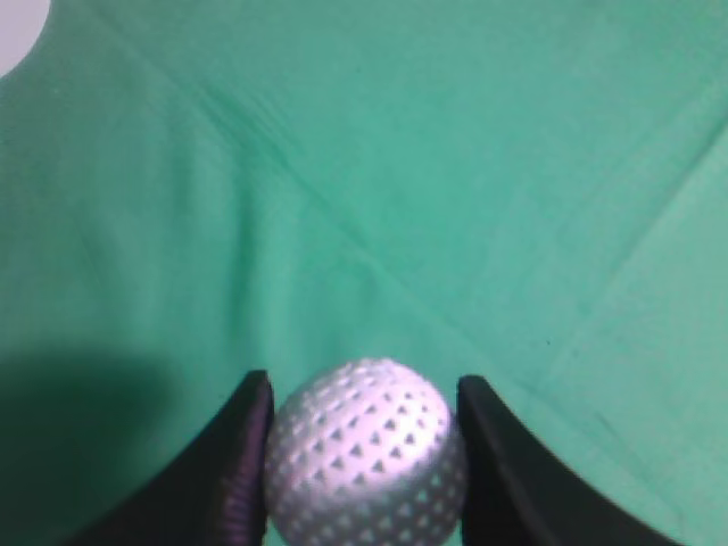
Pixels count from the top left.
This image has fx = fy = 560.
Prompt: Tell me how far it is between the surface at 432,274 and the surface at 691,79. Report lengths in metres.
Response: About 0.163m.

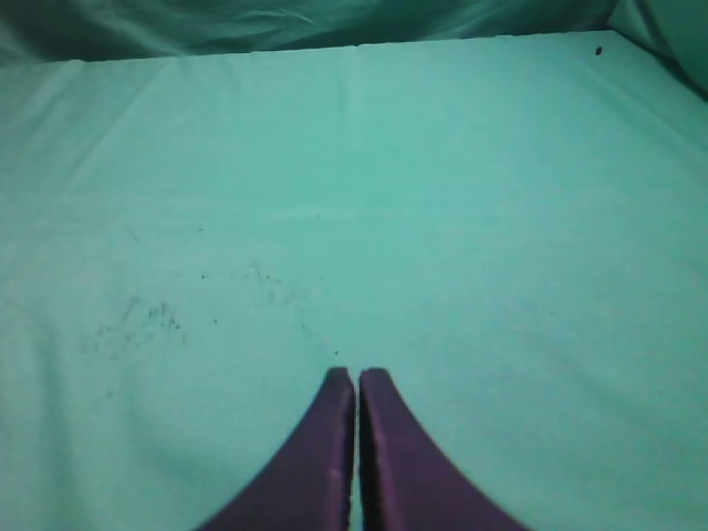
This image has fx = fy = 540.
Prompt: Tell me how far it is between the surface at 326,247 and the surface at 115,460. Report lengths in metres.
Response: About 0.168m.

